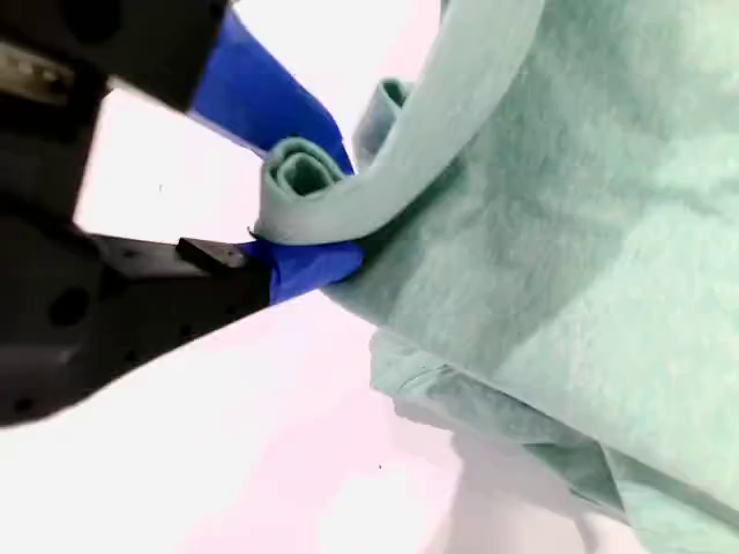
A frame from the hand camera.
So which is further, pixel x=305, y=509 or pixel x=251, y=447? Pixel x=251, y=447 is farther.
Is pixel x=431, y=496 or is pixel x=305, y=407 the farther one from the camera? Pixel x=305, y=407 sits farther back.
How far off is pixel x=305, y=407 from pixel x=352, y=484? roughly 5.0 cm
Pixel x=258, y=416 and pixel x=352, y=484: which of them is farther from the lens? Pixel x=258, y=416, it's more distant.
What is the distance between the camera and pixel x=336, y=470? About 21.0 cm.
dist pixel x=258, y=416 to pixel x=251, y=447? That's roughly 1.6 cm.
